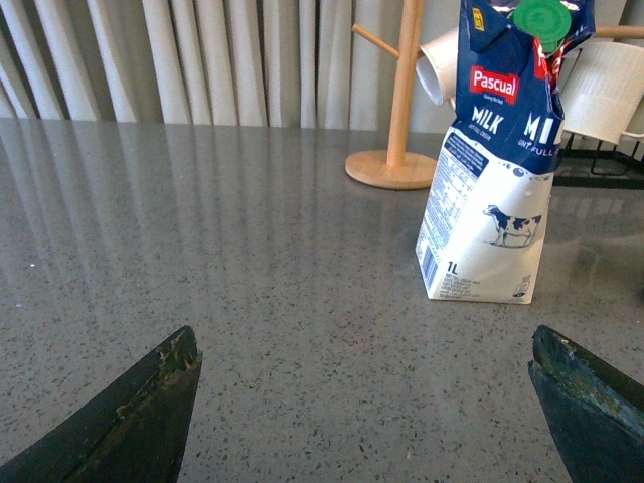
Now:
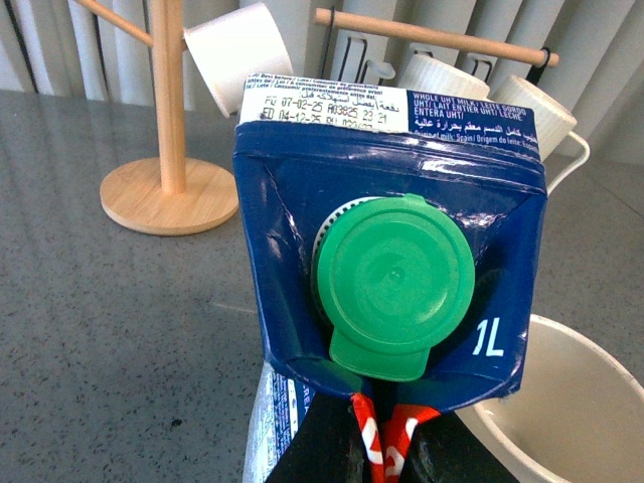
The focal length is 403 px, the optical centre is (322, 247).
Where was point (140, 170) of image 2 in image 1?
[366, 156]
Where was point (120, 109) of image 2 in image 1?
[325, 133]
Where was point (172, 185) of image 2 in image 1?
[396, 160]
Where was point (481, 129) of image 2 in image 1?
out of view
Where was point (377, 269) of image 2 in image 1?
moved
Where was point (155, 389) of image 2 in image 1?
hidden
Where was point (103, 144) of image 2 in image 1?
[327, 149]
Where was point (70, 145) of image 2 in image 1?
[307, 150]
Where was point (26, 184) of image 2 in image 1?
[295, 168]
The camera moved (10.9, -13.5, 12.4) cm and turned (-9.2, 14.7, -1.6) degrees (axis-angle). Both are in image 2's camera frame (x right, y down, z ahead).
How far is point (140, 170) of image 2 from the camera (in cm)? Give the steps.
Match in image 1: (366, 156)
Lens distortion: small
Without the rotation = (366, 156) rotated by (9.2, -14.7, 1.6) degrees = (265, 84)
Parallax in x = 265 − 140 = 125 px
Pixels from centre = 265 − 322 = -57 px
Depth = (focal length × move right − pixels from centre × move ahead) / parallax = (403 × 10.9 − (-57) × 12.4) / 125 = (4392.7 − (-706.8)) / 125 = 5099.5 / 125 = 40.8 cm
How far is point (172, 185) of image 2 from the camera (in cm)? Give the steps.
Match in image 1: (396, 160)
Lens distortion: small
Without the rotation = (396, 160) rotated by (9.2, -14.7, 1.6) degrees = (296, 92)
Parallax in x = 296 − 172 = 124 px
Pixels from centre = 296 − 322 = -26 px
Depth = (focal length × move right − pixels from centre × move ahead) / parallax = (403 × 10.9 − (-26) × 12.4) / 124 = (4392.7 − (-322.4)) / 124 = 4715.1 / 124 = 38.0 cm
